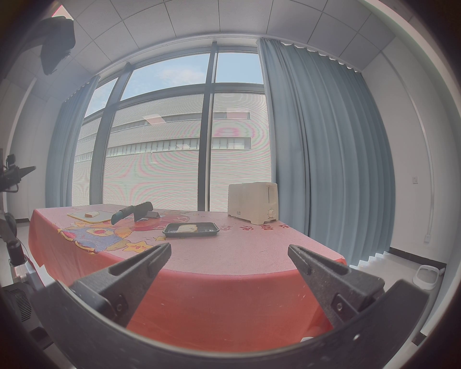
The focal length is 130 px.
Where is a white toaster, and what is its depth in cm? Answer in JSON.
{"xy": [253, 202], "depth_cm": 47.5}
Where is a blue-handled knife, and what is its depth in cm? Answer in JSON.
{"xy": [125, 214], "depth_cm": 32.5}
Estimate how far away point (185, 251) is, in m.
0.230
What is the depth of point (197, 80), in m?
1.182
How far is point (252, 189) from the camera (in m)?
0.481
